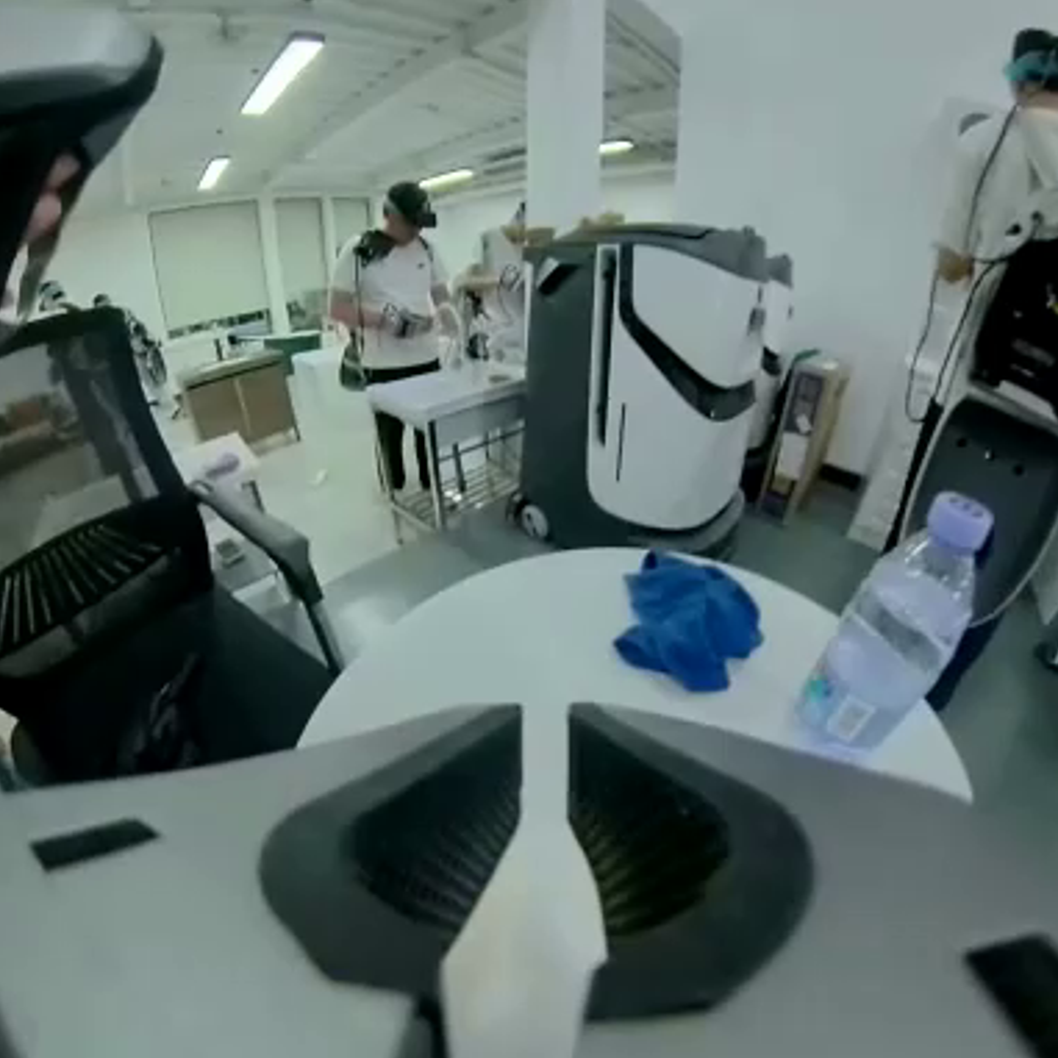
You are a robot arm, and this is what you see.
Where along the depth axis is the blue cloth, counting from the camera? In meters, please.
0.300

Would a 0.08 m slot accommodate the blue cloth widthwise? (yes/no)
No

